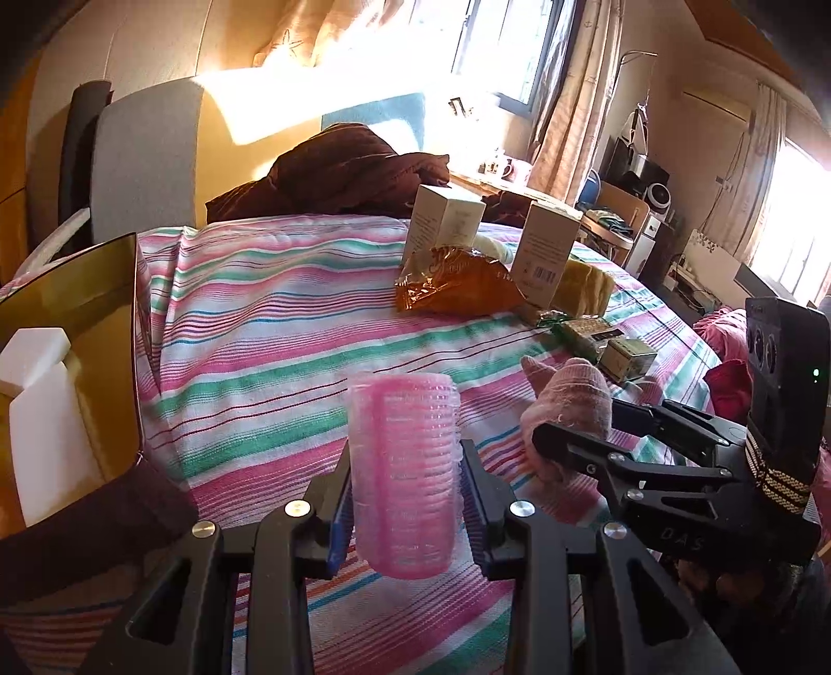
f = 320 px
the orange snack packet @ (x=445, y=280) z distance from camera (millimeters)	262
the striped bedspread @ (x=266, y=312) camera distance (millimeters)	215
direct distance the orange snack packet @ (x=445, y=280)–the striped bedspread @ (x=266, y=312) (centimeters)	14.7
